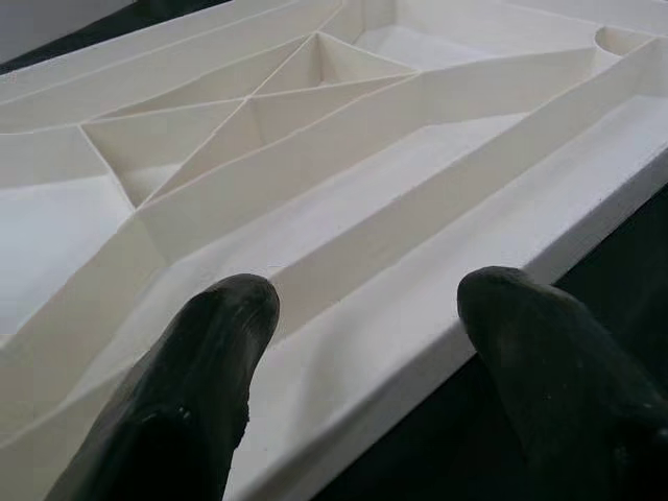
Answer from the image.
Which of the surface at (x=340, y=466) and the surface at (x=215, y=351) is the camera farther from? -> Of the surface at (x=340, y=466) and the surface at (x=215, y=351), the more distant from the viewpoint is the surface at (x=340, y=466).
Could you work out the distance between the surface at (x=99, y=128) and the surface at (x=340, y=466)? -> Taking depth into account, the surface at (x=99, y=128) and the surface at (x=340, y=466) are 0.190 m apart.
Is it the surface at (x=520, y=301) or the surface at (x=46, y=341) that's farther from the camera? -> Of the surface at (x=520, y=301) and the surface at (x=46, y=341), the one sitting further away is the surface at (x=46, y=341).
Say which is nearer to the lens: the surface at (x=572, y=411) or the surface at (x=473, y=304). -> Weighing the surface at (x=572, y=411) against the surface at (x=473, y=304) for camera distance, the nearer is the surface at (x=572, y=411).
How far off is the surface at (x=99, y=128) from whoever took this picture? -> Seen from the camera, the surface at (x=99, y=128) lies at a depth of 0.209 m.
